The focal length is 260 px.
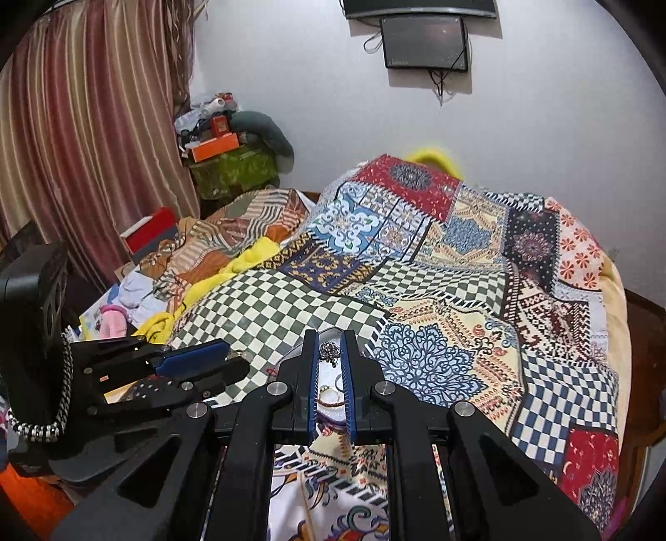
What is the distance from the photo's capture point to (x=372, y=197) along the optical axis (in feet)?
1.73

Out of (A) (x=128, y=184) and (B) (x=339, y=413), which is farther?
(A) (x=128, y=184)

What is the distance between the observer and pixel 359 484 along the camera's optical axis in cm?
14.3

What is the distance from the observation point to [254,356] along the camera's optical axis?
10.78 inches

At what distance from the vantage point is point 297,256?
1.395 feet

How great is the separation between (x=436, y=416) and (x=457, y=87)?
1332 mm

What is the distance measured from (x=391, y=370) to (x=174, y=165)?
72.05 inches

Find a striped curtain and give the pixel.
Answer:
(83, 145)

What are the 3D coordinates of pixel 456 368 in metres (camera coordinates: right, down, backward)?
(0.135, 0.096, -0.227)

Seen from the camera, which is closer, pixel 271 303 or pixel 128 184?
pixel 271 303

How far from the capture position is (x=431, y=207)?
534mm

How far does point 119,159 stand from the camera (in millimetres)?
1144

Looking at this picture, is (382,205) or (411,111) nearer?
(382,205)

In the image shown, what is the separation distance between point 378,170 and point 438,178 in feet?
0.53

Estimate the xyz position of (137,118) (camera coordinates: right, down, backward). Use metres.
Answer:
(-1.249, -1.051, -1.136)

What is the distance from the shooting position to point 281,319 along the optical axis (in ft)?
0.99

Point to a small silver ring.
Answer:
(339,382)

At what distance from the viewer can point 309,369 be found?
0.09m

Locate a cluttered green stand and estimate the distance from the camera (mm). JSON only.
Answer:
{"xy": [233, 166], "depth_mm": 1372}

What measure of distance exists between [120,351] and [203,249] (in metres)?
0.74
